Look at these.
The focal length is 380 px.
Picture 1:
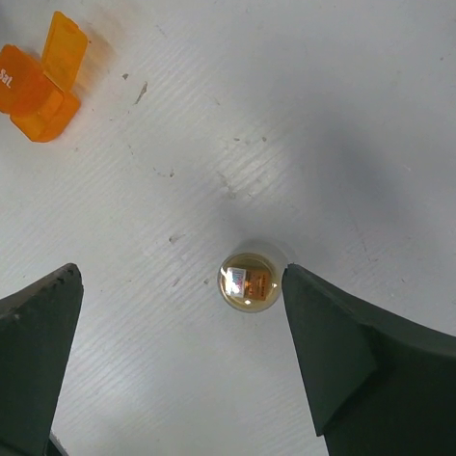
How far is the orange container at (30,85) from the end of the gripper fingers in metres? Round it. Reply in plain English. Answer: 0.18 metres, roughly.
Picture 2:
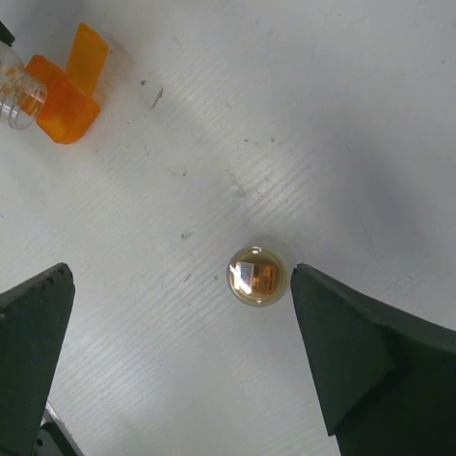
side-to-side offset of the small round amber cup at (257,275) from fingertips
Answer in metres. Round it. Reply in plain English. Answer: That's 0.05 metres to the right.
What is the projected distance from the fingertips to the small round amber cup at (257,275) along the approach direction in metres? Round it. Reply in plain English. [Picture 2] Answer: Close to 0.04 metres.
